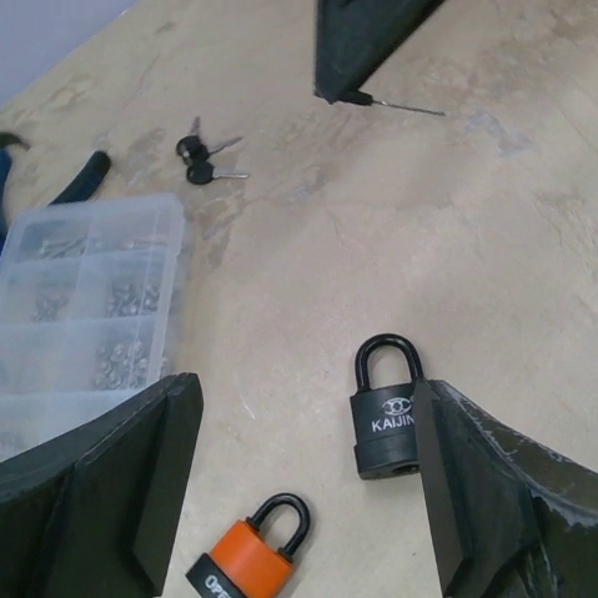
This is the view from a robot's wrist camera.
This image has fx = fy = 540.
> How far must the fingertips go to be at the orange padlock @ (242,572), in mm?
~188 mm.
> How far must the fingertips go to be at the key @ (202,172), in mm?
~346 mm.
> How far must the fingertips go to be at the black padlock @ (386,442), in mm?
~167 mm.
